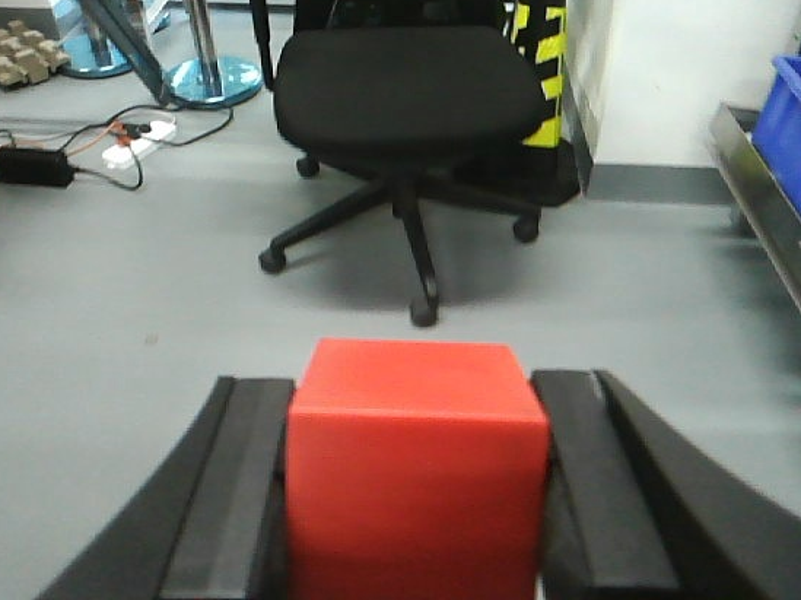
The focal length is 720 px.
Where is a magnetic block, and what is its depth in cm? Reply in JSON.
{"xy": [419, 440], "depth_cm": 8.9}
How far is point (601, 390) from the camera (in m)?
0.102
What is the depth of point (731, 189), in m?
1.409
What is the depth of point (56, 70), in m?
2.399
